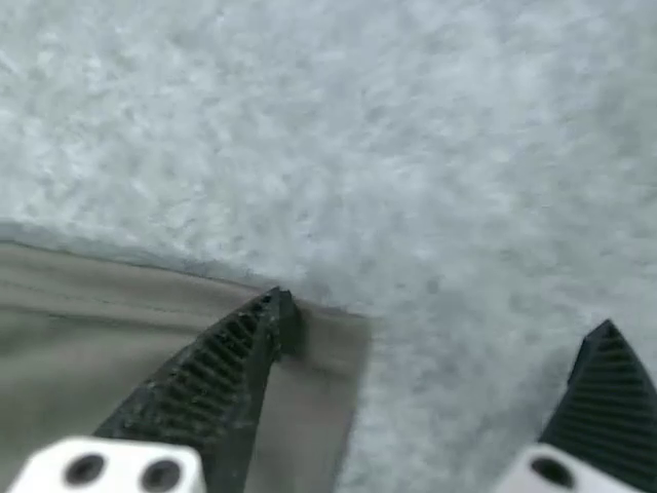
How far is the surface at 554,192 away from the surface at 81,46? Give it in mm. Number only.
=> 137
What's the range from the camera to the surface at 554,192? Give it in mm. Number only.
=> 135
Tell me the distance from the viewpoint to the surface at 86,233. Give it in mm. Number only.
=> 133
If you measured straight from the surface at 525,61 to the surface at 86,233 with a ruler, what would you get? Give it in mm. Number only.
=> 132
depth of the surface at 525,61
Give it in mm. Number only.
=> 130
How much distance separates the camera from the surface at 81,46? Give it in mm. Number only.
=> 125
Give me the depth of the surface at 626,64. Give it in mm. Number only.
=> 132
